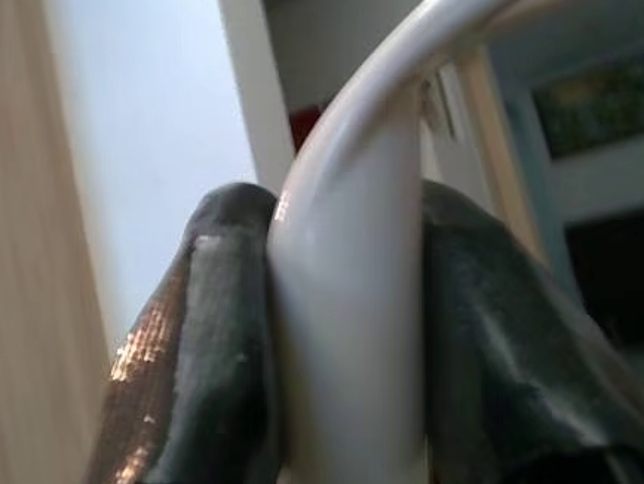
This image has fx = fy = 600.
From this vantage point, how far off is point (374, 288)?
Approximately 7.0 centimetres.
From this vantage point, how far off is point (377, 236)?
Approximately 7.0 centimetres.
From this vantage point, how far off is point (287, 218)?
Approximately 7.1 centimetres.
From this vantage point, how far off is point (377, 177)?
Approximately 7.0 centimetres.
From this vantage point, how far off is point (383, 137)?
Approximately 7.1 centimetres.
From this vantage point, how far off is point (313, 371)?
Approximately 7.4 centimetres.
